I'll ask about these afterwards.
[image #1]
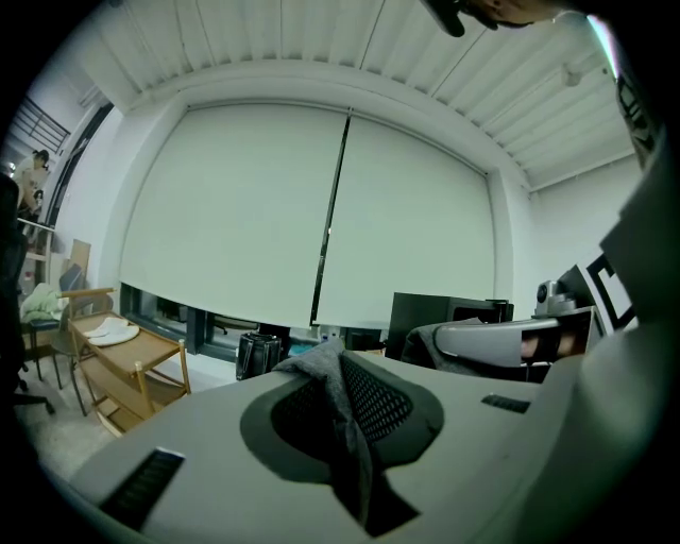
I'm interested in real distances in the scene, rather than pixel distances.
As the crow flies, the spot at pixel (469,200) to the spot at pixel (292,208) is 1622 millimetres.
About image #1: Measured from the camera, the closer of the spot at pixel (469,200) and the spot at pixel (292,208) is the spot at pixel (292,208).
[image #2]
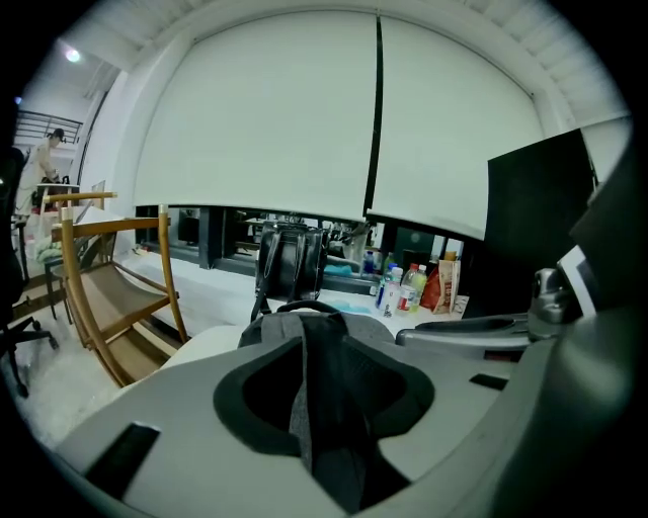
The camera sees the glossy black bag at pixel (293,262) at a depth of 553 millimetres.
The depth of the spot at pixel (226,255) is 865 millimetres.
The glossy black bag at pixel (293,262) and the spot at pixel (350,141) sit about 551 millimetres from each other.
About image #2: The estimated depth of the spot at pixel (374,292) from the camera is 726 millimetres.
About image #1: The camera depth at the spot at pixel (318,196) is 968 millimetres.
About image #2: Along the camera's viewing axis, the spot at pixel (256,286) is 604 millimetres out.
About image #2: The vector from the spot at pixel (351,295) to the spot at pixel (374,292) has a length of 113 millimetres.
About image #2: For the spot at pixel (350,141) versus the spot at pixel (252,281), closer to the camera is the spot at pixel (350,141).
